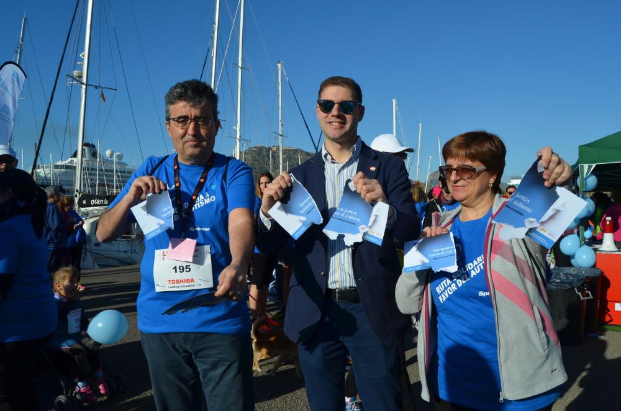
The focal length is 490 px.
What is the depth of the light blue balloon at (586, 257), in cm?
644.1
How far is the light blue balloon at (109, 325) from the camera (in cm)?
397.3
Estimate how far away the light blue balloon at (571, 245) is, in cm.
697.3
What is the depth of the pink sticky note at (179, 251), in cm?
210.9
